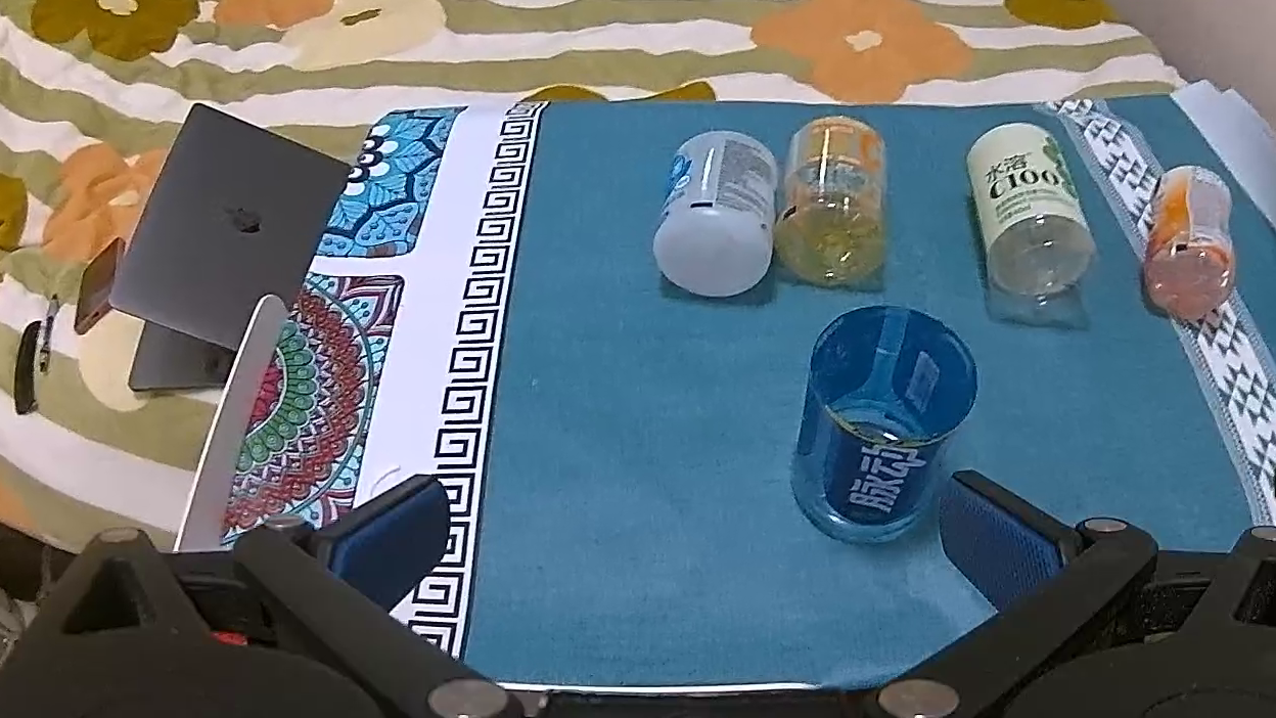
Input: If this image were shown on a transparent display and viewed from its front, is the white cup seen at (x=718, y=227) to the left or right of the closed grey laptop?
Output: Right.
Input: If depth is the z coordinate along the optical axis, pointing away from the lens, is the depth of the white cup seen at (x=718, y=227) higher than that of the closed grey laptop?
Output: No.
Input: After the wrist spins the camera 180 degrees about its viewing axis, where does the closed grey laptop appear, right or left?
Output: Right.
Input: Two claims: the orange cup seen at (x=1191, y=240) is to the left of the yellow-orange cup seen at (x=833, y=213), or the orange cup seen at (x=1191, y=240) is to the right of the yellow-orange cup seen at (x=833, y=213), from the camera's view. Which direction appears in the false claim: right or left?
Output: Left.
